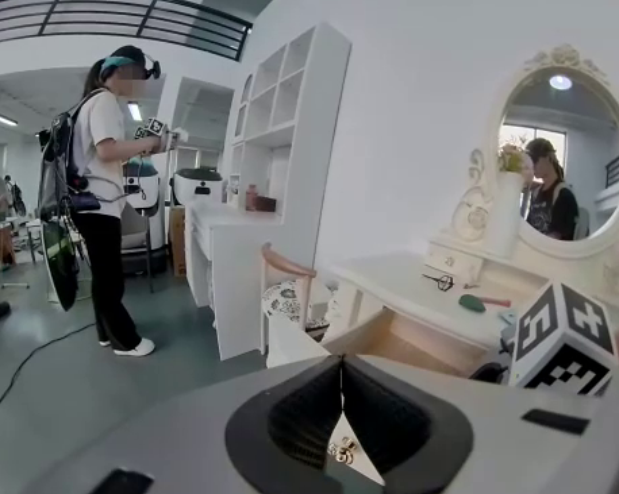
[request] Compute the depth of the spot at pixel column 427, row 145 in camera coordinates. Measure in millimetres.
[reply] It's about 663 millimetres away.
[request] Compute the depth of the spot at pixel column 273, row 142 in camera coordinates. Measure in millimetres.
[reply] It's about 1358 millimetres away.
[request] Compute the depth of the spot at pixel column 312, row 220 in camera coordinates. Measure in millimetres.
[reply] It's about 1150 millimetres away.
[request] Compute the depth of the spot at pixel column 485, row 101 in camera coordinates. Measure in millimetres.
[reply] It's about 460 millimetres away.
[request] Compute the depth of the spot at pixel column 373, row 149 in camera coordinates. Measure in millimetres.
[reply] It's about 872 millimetres away.
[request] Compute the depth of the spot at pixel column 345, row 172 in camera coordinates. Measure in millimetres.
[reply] It's about 1018 millimetres away.
